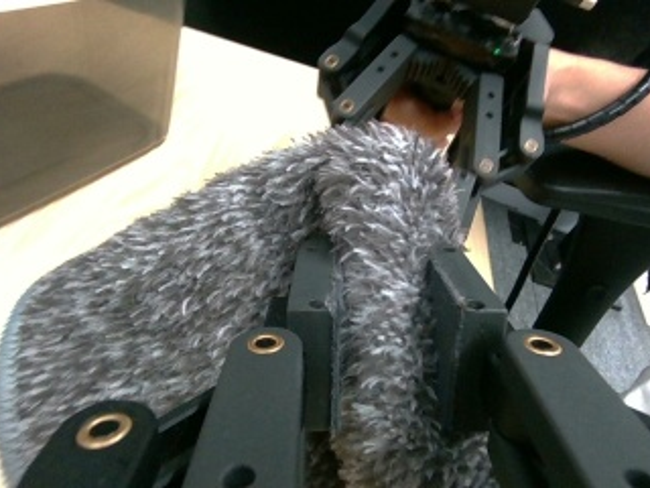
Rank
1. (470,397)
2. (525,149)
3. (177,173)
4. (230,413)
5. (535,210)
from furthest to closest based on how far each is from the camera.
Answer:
1. (535,210)
2. (177,173)
3. (525,149)
4. (470,397)
5. (230,413)

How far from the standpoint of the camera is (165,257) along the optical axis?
0.382 feet

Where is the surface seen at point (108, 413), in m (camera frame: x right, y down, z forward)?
(-0.030, 0.023, 0.061)

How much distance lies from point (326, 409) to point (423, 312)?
2.8cm

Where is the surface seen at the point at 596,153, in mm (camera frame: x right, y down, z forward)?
(221, -74, 352)

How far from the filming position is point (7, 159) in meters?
0.223

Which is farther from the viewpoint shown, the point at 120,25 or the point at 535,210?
the point at 535,210

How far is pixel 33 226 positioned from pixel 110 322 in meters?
0.177

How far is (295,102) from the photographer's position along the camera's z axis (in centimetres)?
41.8

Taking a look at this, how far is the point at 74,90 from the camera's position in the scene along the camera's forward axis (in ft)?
0.753

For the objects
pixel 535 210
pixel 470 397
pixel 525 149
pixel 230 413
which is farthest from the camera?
pixel 535 210

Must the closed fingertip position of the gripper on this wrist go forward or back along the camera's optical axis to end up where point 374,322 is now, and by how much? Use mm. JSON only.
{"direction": "back", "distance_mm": 26}

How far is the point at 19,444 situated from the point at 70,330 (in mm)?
27

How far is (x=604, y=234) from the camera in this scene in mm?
417

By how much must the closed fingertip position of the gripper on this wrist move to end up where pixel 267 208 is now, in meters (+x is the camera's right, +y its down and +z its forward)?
(-0.028, -0.017, 0.002)

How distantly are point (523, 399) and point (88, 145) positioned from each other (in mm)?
275

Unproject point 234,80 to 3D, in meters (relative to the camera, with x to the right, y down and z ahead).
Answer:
(-0.086, -0.155, 0.420)

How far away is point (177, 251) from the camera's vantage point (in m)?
0.116

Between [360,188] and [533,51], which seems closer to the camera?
[360,188]

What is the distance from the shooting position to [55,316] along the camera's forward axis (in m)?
0.112

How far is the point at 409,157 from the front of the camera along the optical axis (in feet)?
0.353

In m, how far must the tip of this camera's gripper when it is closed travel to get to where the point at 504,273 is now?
1.366

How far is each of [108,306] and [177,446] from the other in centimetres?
6.3

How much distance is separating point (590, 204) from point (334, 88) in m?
0.257

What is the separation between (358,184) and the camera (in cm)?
10.0

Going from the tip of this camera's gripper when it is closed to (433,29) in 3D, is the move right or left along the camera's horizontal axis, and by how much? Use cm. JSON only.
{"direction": "right", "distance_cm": 3.3}

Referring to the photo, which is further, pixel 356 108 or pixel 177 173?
pixel 177 173
